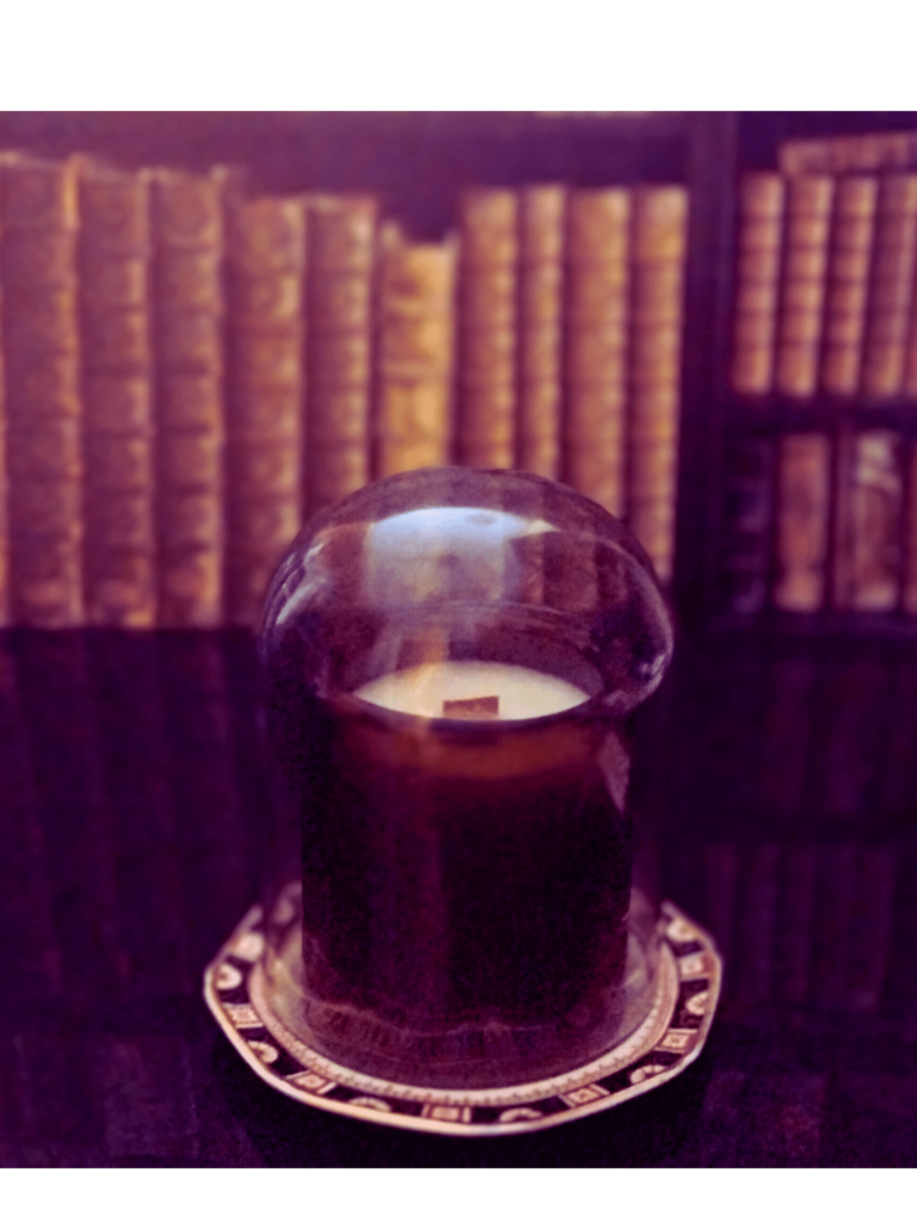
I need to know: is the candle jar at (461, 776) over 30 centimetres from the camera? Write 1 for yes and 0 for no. 1
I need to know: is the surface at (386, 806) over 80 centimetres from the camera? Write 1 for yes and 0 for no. 0
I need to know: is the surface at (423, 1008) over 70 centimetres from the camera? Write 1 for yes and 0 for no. 0
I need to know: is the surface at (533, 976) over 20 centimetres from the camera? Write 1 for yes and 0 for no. 1
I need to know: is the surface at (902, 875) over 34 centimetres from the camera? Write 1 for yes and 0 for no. 1
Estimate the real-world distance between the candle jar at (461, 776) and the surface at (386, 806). 22 millimetres
